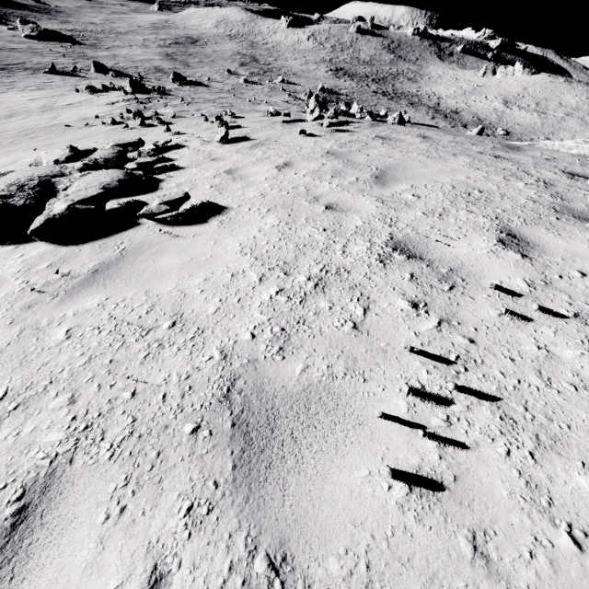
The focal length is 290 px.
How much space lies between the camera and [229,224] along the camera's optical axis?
3.83 meters

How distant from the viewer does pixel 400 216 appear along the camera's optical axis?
3.52m

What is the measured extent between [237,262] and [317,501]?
224 cm

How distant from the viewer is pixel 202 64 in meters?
53.2

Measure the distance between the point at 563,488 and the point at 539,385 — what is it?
21.5 inches

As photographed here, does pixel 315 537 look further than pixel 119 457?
No

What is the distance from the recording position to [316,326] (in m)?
2.18

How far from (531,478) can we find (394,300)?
1.30 m

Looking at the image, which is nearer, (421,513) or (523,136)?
(421,513)

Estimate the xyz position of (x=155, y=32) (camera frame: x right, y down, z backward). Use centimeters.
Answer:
(-3671, -6940, -7806)

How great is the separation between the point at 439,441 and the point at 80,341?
2.56 metres

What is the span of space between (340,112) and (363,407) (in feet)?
123

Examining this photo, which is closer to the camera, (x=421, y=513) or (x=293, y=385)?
(x=421, y=513)

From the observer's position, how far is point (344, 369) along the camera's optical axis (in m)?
1.85

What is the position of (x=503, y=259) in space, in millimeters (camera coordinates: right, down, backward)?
(1863, -307, -2621)

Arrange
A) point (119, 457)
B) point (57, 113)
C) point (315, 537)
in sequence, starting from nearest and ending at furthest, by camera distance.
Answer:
point (315, 537) → point (119, 457) → point (57, 113)

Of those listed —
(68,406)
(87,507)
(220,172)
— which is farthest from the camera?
(220,172)

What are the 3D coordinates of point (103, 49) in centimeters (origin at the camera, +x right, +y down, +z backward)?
(-3577, -4593, -5516)

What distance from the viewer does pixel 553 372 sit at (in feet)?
5.55

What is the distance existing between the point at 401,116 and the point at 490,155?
26.0m

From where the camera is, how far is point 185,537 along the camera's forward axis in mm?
1245

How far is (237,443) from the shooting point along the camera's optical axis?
154 centimetres

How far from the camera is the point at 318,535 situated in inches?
47.6
